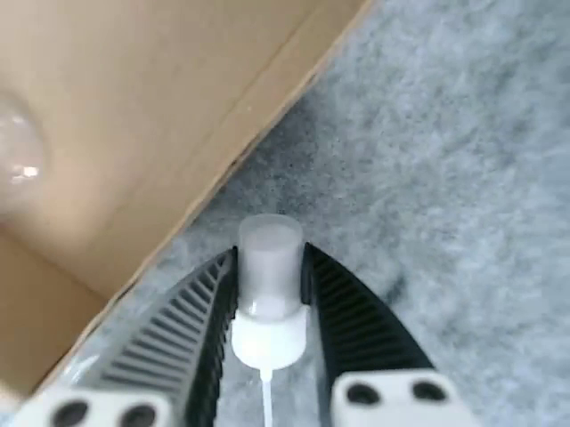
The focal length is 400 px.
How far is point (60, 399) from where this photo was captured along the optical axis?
0.071 m

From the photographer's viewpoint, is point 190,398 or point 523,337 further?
point 523,337

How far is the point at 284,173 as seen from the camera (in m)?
0.147

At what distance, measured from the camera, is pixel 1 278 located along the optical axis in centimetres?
14.2

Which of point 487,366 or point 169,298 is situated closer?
point 169,298

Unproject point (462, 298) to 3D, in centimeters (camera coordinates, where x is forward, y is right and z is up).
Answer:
(15.1, 6.7, -3.1)

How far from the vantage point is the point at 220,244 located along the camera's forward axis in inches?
6.19

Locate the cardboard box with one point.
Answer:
[134,133]

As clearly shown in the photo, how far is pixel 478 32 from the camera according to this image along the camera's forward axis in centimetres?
12.7

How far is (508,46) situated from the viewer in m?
0.127

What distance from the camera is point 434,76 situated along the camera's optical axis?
13.2 cm

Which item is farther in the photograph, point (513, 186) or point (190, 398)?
point (513, 186)

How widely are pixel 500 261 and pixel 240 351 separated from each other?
98 mm

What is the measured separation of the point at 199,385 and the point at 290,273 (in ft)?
0.147

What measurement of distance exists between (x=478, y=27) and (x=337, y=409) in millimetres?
120

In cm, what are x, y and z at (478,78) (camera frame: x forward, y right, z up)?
(13.1, 6.3, 4.5)

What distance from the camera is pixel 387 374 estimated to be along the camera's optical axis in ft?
0.247

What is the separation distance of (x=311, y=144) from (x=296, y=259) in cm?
4.6
